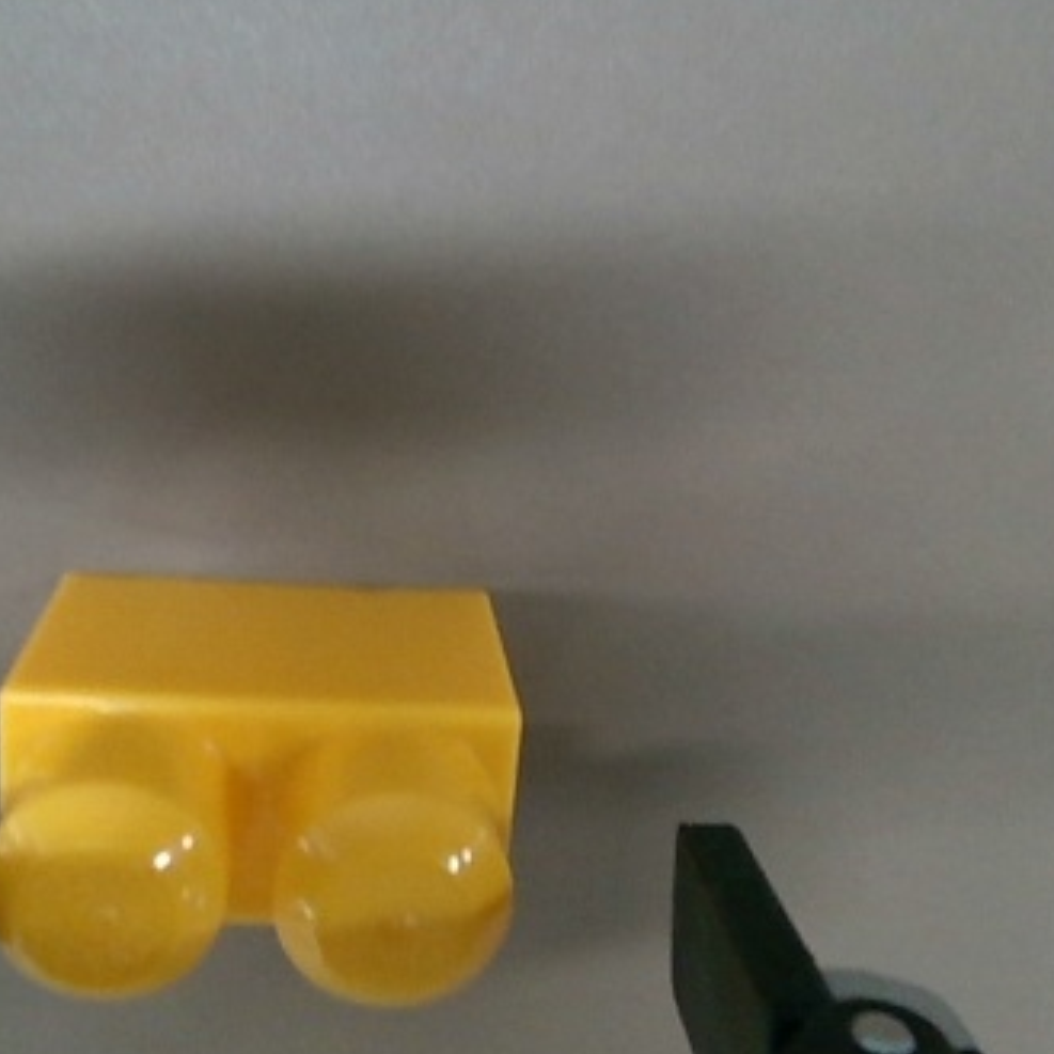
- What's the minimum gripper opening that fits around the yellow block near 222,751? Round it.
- 6 cm
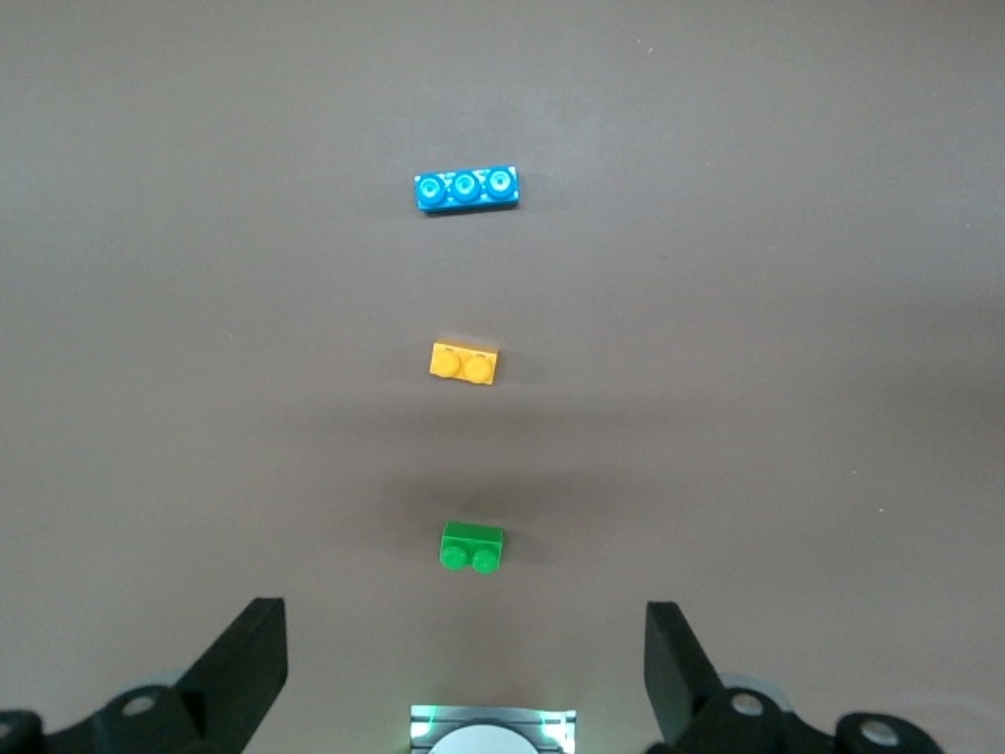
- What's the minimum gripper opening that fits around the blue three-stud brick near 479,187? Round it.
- 3 cm
